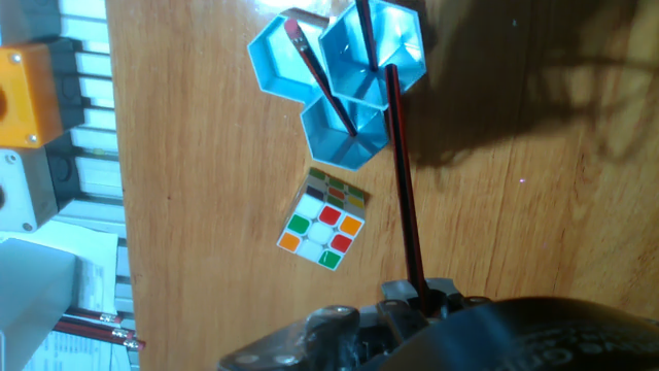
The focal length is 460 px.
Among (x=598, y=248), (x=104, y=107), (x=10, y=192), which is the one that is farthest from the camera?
(x=598, y=248)

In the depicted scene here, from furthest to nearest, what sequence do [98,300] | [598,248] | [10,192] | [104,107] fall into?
1. [98,300]
2. [598,248]
3. [104,107]
4. [10,192]

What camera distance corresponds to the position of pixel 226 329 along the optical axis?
0.495 m

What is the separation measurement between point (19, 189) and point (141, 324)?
20.1cm

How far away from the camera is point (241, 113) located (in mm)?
398

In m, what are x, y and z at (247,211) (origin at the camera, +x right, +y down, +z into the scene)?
(-0.083, 0.022, 0.436)

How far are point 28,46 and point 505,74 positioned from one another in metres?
0.359

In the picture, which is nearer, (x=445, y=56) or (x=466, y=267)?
(x=445, y=56)

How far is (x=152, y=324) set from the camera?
1.624 ft

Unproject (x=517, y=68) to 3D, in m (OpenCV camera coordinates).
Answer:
(0.145, -0.096, 0.375)

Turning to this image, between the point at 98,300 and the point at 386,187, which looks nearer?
the point at 386,187

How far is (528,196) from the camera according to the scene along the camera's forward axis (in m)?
0.421

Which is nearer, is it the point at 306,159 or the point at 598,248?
the point at 306,159

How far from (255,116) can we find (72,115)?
0.151m

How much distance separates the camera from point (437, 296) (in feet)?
0.549

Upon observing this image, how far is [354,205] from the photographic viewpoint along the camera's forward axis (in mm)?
389

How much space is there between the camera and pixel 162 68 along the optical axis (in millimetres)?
385

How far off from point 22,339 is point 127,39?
0.875 ft

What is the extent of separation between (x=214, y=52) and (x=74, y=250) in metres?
0.248

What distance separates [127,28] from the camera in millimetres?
372

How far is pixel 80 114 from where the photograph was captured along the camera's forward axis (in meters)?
0.401

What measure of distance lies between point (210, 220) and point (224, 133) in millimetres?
88

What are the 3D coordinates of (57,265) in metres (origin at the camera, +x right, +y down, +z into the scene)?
(-0.265, 0.073, 0.444)
